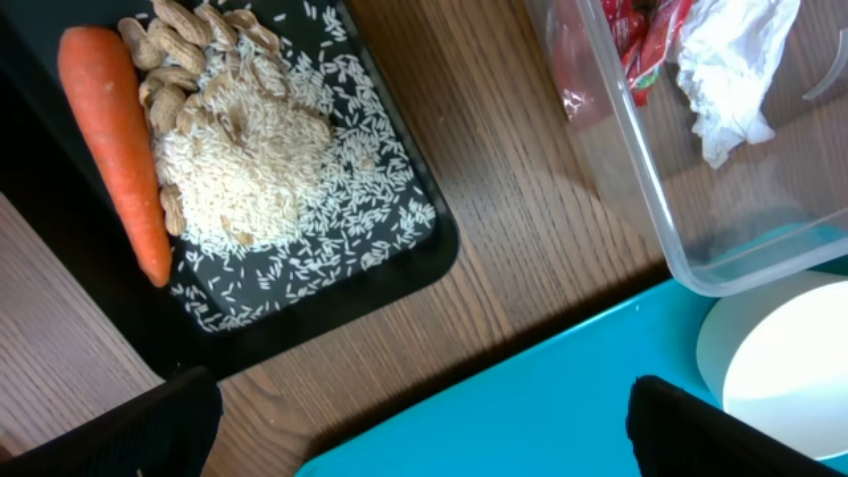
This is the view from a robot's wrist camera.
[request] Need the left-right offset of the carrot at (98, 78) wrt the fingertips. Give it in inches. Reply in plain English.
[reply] The left-right offset of the carrot at (98, 78) with respect to the end effector is 6.0 in to the left.
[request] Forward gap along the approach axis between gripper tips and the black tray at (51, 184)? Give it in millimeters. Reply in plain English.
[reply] Moving straight along its axis, the tool tip reaches the level of the black tray at (51, 184) after 143 mm.
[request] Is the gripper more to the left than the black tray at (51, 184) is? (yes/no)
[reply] no
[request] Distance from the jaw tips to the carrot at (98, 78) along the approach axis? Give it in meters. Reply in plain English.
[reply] The along-axis distance from the fingertips to the carrot at (98, 78) works out to 0.140 m.
